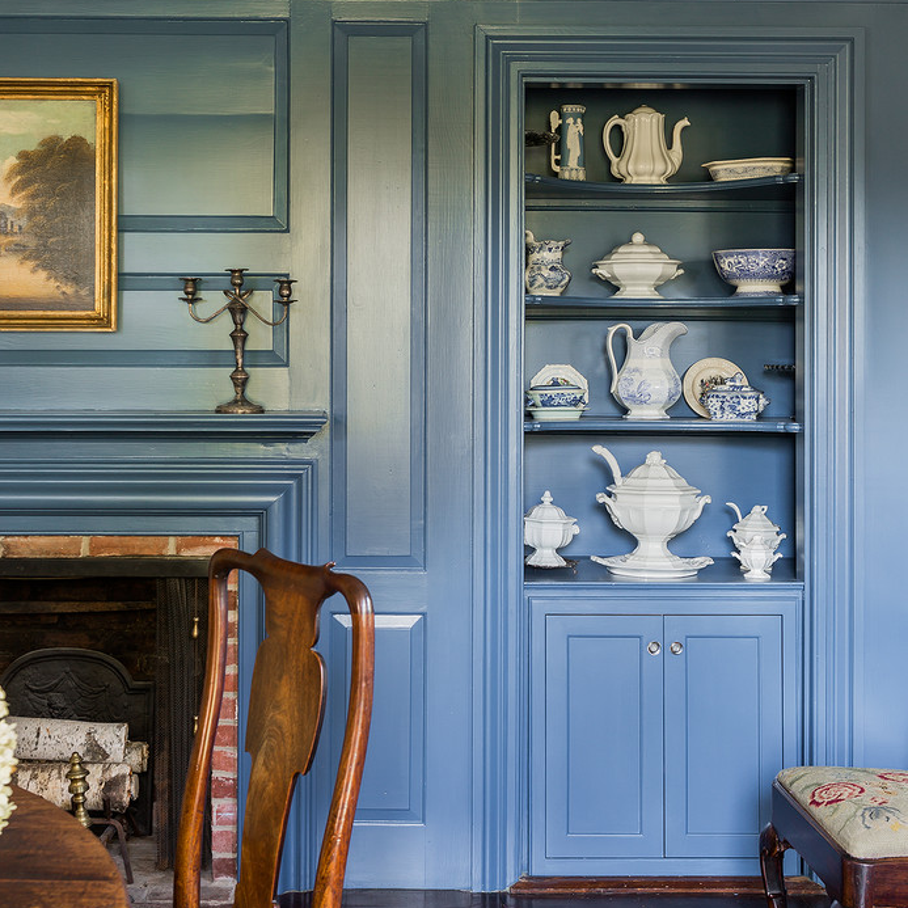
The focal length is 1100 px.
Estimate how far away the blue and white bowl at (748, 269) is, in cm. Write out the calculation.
Edge pixels: (713, 261), (795, 261)
True span ≈ 25.0 cm
Span in pixels = 795 − 713 = 82 px
Depth = focal length × true span / span in pixels = 1100 × 25.0 / 82 = 335.4 cm
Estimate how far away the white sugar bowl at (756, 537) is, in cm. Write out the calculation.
Edge pixels: (756, 505), (756, 581)
True span ≈ 22.7 cm
Span in pixels = 581 − 505 = 76 px
Depth = focal length × true span / span in pixels = 1100 × 22.7 / 76 = 328.6 cm
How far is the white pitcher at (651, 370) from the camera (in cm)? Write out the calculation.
Edge pixels: (655, 323), (655, 419)
True span ≈ 30.1 cm
Span in pixels = 419 − 323 = 96 px
Depth = focal length × true span / span in pixels = 1100 × 30.1 / 96 = 344.9 cm
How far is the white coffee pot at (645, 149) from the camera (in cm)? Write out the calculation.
Edge pixels: (604, 125), (689, 125)
True span ≈ 26.7 cm
Span in pixels = 689 − 604 = 85 px
Depth = focal length × true span / span in pixels = 1100 × 26.7 / 85 = 345.5 cm
